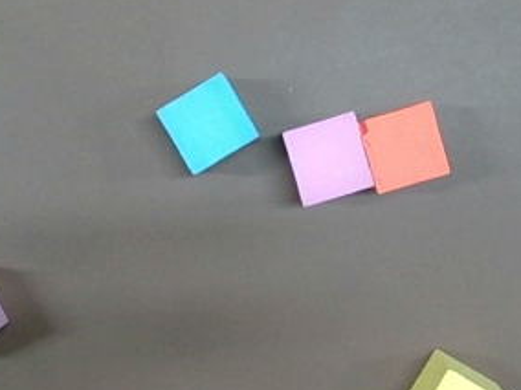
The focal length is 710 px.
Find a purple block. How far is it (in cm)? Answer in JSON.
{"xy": [327, 154], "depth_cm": 55.7}
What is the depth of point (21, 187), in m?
0.63
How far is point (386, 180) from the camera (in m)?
0.56
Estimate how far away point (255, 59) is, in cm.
61.3
